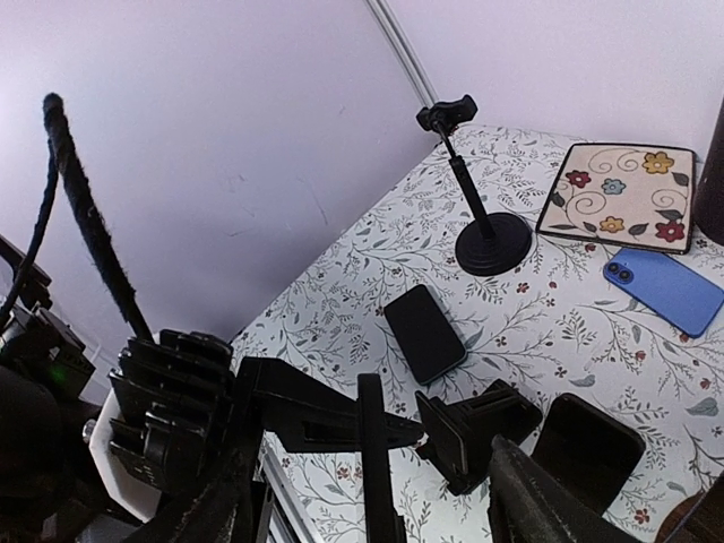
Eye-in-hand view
In camera coordinates, the blue phone has a depth of 31 cm.
Relative to the jaws, the side-to-side position of the blue phone is 34 cm to the right.
The black phone stand at 460,429 lies roughly 22 cm from the fingertips.
